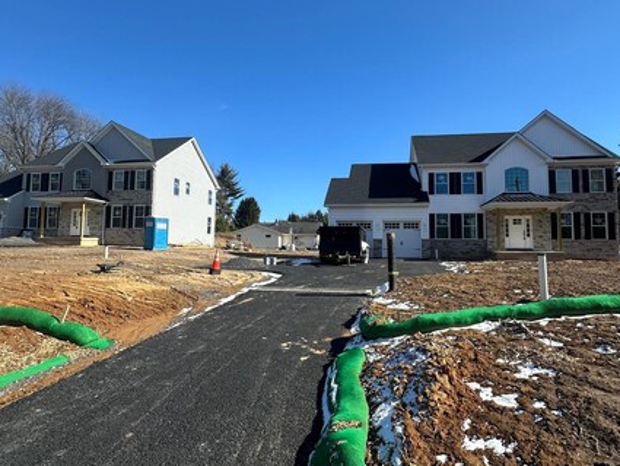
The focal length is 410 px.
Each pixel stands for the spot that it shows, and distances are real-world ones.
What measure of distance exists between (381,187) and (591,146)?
1366 cm

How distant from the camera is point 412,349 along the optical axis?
5.60 meters

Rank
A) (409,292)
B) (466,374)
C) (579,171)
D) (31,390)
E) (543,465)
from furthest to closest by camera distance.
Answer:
1. (579,171)
2. (409,292)
3. (31,390)
4. (466,374)
5. (543,465)

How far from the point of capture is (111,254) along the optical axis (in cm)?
2124

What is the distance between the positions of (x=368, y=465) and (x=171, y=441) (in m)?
1.93

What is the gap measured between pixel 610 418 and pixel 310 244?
199ft

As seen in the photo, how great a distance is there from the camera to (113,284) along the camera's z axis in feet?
35.4

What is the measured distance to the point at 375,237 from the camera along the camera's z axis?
27.0 metres

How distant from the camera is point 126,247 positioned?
28.2m

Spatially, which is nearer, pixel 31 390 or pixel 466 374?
pixel 466 374

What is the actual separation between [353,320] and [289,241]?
53.9 m

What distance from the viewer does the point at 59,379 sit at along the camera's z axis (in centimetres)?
585

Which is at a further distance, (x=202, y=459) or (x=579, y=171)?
(x=579, y=171)

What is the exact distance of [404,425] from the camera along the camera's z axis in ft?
12.4

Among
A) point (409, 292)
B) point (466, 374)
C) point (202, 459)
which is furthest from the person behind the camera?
point (409, 292)

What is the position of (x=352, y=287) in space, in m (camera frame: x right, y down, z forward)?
(1.36, 1.69, 12.93)

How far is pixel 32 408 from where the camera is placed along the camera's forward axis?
494 cm

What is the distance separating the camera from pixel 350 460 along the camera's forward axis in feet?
10.7

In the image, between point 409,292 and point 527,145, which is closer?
point 409,292

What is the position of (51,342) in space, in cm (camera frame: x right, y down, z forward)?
(-442, 187, 728)

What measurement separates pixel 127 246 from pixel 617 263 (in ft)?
97.5

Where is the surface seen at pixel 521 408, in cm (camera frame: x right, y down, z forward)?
(198, 163, 379)

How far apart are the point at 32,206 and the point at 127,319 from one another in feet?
93.7
